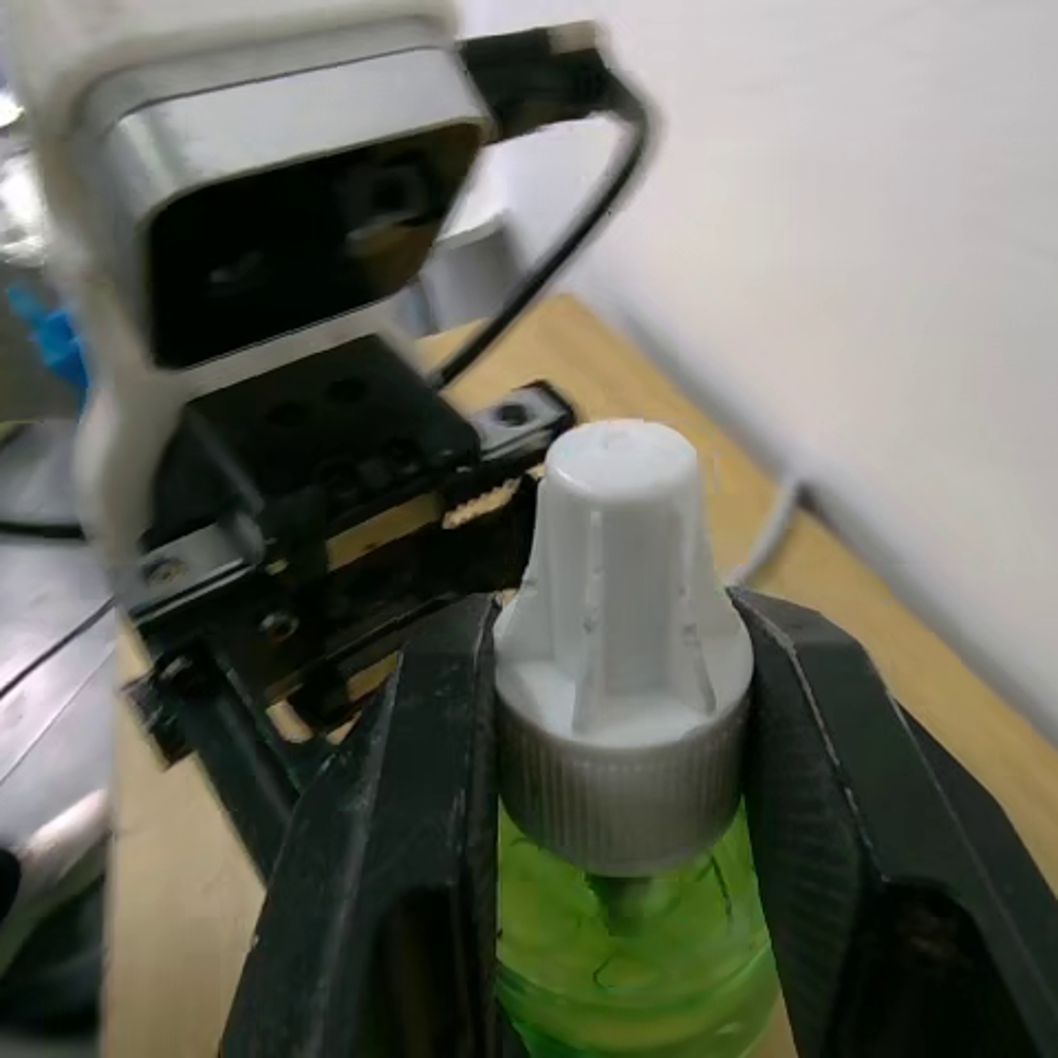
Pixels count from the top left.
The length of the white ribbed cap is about 1.7 in.
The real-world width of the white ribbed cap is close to 1.0 in.
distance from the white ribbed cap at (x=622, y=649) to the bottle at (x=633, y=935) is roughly 1.6 in
